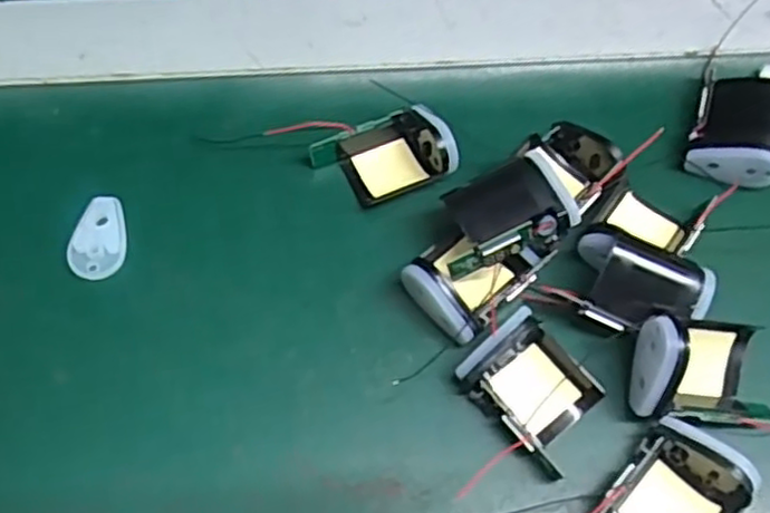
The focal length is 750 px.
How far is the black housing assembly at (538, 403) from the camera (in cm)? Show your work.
Edge pixels: (455, 369), (562, 477)
Actual size: about 5.5 cm
Apparent size = sqrt((562 - 455)^2 + (477 - 369)^2) = 152 px
Distance from the camera = focal length * actual size / apparent size = 750 * 5.5 / 152 = 27.1 cm
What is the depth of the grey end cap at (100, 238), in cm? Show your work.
Edge pixels: (119, 199), (84, 279)
Actual size: about 3.5 cm
Apparent size = sqrt((119 - 84)^2 + (279 - 199)^2) = 87 px
Distance from the camera = focal length * actual size / apparent size = 750 * 3.5 / 87 = 30.2 cm
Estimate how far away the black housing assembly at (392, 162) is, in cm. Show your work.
Edge pixels: (312, 167), (439, 116)
Actual size: about 5.6 cm
Apparent size = sqrt((439 - 312)^2 + (167 - 116)^2) = 137 px
Distance from the camera = focal length * actual size / apparent size = 750 * 5.6 / 137 = 30.7 cm
